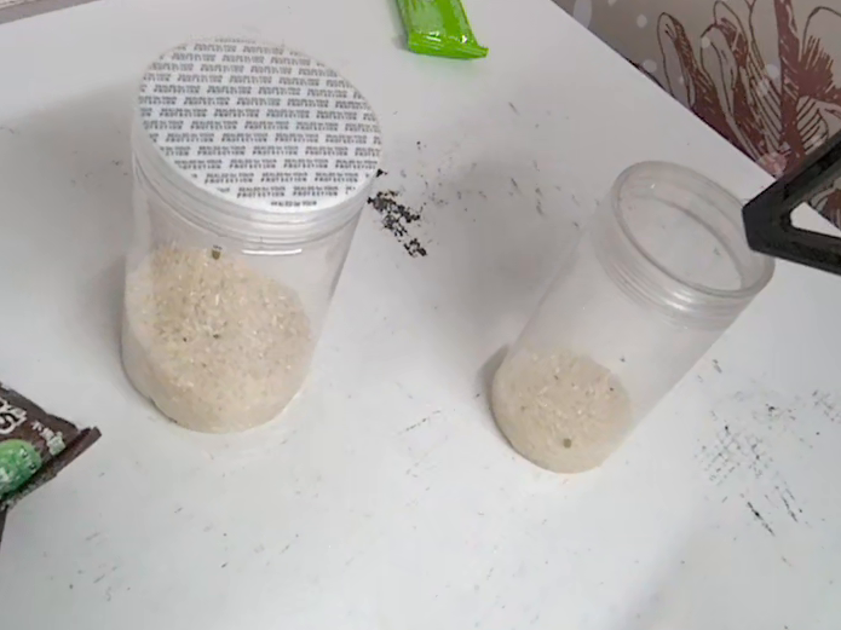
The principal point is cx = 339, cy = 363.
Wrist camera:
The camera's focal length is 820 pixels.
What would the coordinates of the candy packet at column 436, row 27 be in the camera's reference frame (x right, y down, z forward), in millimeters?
[66, -205, 544]
